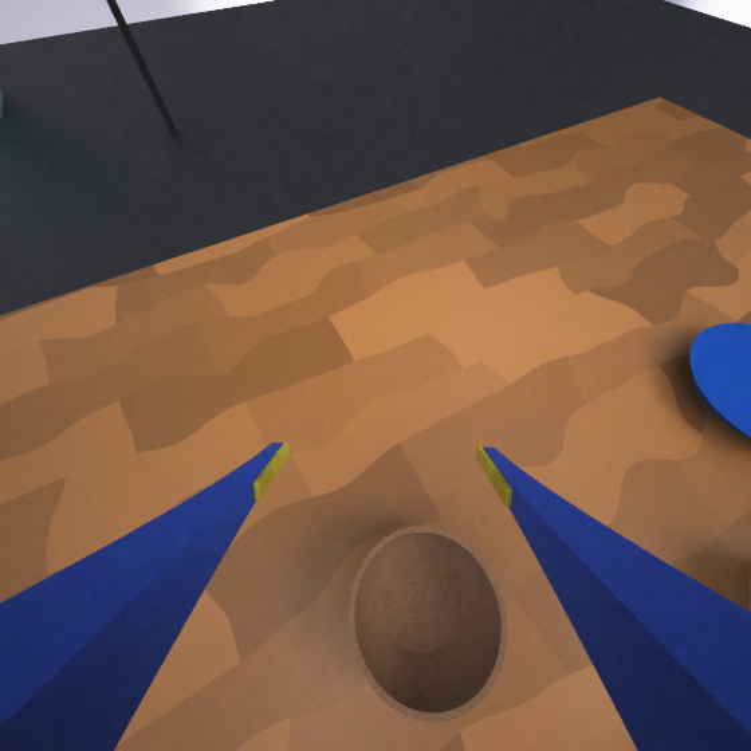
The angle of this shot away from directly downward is 29 degrees.
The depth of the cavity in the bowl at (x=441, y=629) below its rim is 34mm.
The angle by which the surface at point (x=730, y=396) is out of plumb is 90 degrees.
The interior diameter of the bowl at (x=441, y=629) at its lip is 83mm.
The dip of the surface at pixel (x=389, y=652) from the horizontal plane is 50 degrees.
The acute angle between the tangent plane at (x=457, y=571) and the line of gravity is 39 degrees.
